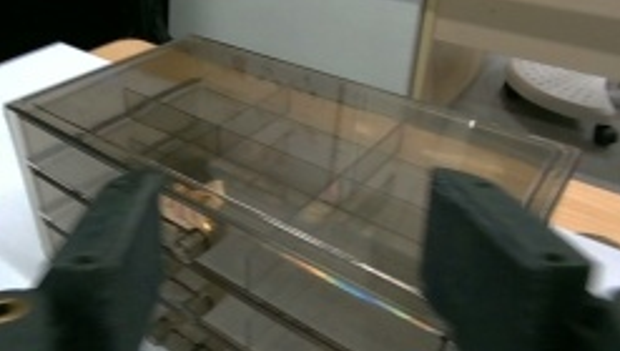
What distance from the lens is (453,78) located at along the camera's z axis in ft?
5.72

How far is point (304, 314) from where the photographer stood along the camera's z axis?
19.2 cm

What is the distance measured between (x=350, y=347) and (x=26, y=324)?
0.458 feet

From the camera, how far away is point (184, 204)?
0.669 ft

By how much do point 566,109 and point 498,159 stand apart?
158.6cm

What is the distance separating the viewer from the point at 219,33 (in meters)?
1.76

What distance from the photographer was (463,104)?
6.047ft

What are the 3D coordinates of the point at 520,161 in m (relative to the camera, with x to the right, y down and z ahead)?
(0.092, -0.006, 0.252)

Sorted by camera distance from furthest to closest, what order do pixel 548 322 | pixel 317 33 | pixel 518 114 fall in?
pixel 518 114 > pixel 317 33 > pixel 548 322

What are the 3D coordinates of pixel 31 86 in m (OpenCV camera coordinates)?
(-0.270, -0.087, 0.500)

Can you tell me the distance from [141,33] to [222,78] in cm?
131.1

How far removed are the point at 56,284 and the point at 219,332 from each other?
0.17 meters

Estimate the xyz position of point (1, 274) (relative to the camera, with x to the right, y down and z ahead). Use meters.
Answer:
(-0.180, 0.058, 0.299)

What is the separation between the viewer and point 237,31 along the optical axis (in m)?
1.72

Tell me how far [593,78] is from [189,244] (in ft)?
5.95

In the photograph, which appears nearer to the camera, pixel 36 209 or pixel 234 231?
pixel 234 231

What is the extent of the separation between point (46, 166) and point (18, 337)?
0.23 metres

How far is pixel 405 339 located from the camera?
170 millimetres

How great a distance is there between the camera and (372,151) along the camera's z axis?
0.29 meters

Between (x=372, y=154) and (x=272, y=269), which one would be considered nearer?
(x=272, y=269)

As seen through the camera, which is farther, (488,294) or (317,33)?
(317,33)

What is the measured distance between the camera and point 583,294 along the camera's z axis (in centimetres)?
7.7

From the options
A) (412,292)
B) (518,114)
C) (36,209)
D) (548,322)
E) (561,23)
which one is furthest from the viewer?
(518,114)
